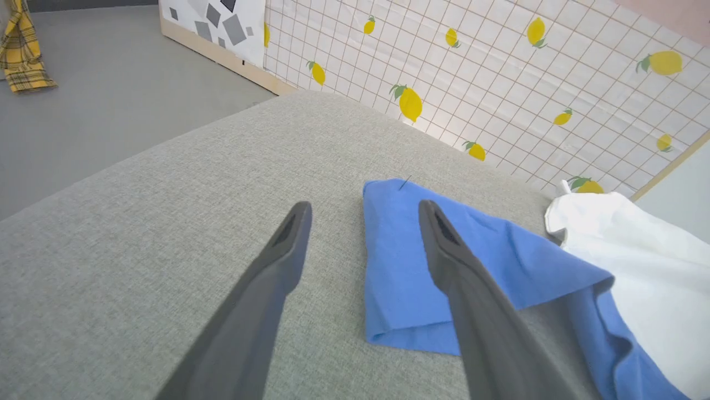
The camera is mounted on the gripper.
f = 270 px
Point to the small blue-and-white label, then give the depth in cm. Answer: No small blue-and-white label in view, so I can't say.
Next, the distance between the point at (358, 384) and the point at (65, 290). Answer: 15.0 cm.
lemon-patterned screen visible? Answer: Yep.
